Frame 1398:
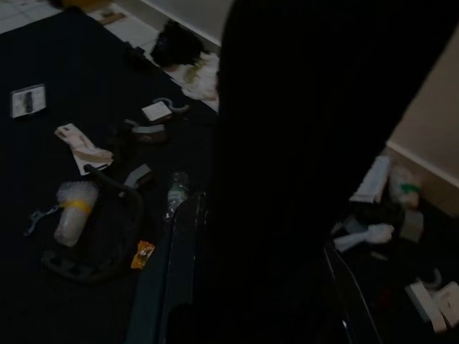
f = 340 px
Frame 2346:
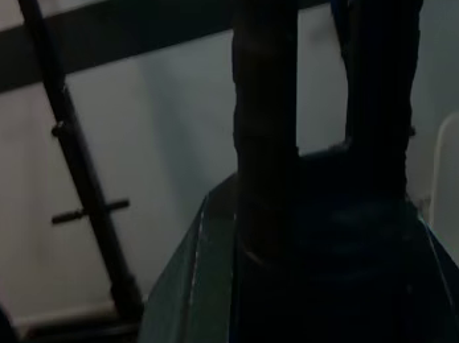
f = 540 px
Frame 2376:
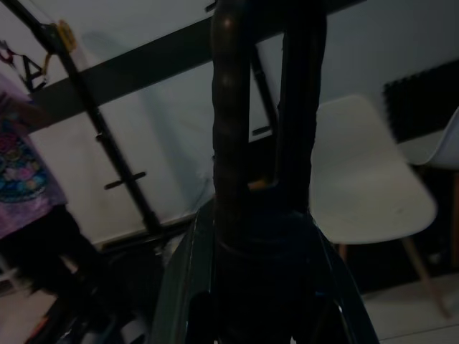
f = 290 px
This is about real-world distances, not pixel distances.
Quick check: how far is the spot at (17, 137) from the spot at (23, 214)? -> 0.326m
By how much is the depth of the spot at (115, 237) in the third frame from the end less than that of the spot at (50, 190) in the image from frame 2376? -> 0.482m
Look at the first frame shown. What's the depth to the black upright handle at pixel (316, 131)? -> 0.068m
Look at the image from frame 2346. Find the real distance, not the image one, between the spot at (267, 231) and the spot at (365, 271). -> 0.014m
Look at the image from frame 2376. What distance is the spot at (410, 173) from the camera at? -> 1.060m
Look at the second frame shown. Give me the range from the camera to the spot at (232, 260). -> 0.075m
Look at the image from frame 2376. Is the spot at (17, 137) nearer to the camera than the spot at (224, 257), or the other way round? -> The spot at (224, 257)
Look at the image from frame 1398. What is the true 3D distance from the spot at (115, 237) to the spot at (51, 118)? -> 0.509m
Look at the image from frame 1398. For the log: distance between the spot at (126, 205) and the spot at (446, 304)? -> 0.781m
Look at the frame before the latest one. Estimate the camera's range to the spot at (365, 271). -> 0.073m
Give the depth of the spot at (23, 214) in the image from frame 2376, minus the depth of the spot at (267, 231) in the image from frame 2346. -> 1.130m
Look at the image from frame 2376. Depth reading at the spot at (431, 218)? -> 0.887m
